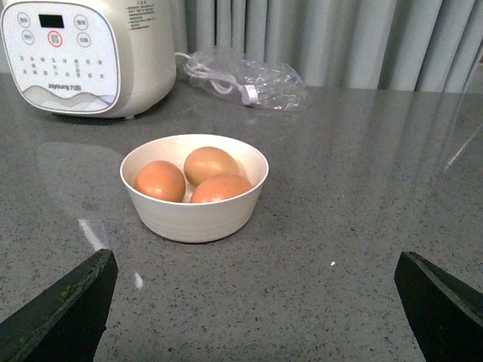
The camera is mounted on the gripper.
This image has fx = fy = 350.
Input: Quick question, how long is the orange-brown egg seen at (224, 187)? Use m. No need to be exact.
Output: Approximately 0.05 m.
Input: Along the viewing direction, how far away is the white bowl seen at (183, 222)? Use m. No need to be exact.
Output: That's 0.25 m.
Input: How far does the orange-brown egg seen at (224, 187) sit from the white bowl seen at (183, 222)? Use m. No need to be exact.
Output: Around 0.04 m.
